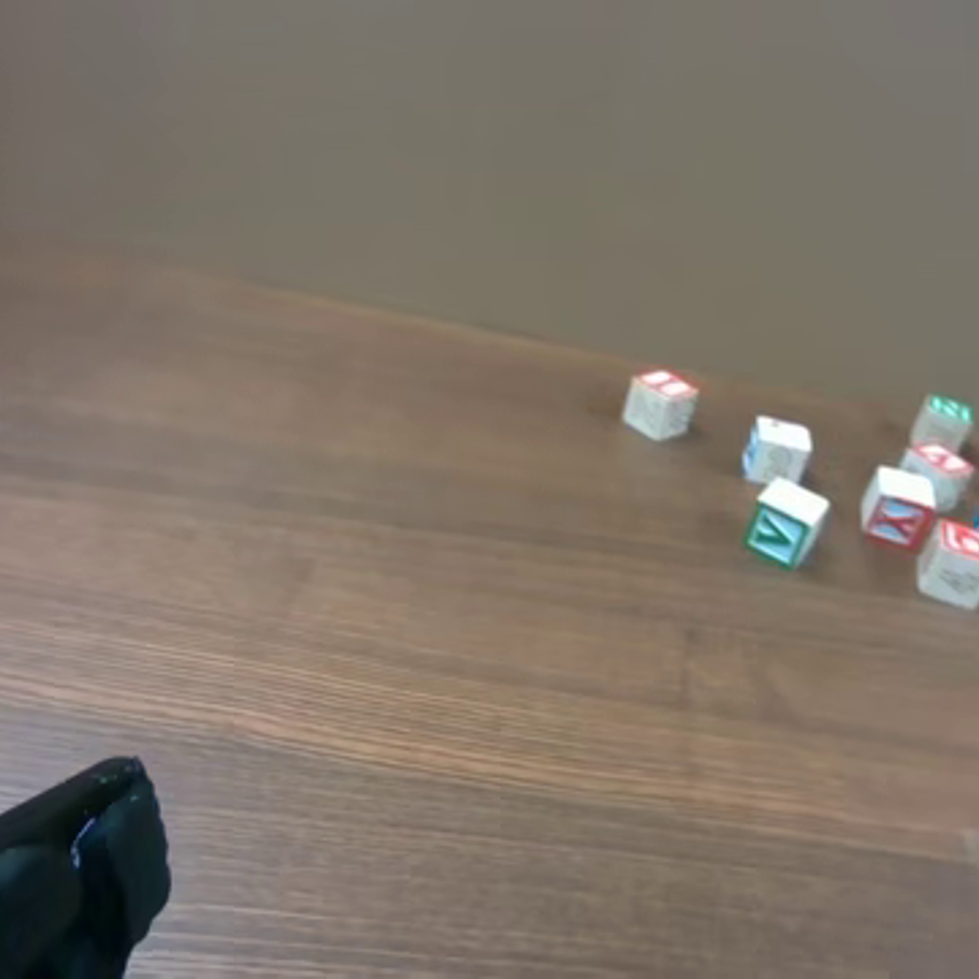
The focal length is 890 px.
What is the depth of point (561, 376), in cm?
58.2
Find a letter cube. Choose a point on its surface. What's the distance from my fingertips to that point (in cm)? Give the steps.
Where the fingertips would meet: at (578, 805), depth ≈ 9.5 cm
Letter cube: at (898, 499), depth ≈ 48.0 cm
Forward = object depth - fingertip depth = 48.0 - 9.5 = 38.5 cm
Right of the fingertips ≈ 17.1 cm
Down from the fingertips ≈ -3.0 cm
Straight-line distance = sqrt(forward^2 + right^2 + down^2) = sqrt(38.5^2 + 17.1^2 + (-3.0)^2) = 42.2 cm
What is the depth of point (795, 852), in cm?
30.4
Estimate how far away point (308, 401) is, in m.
0.490
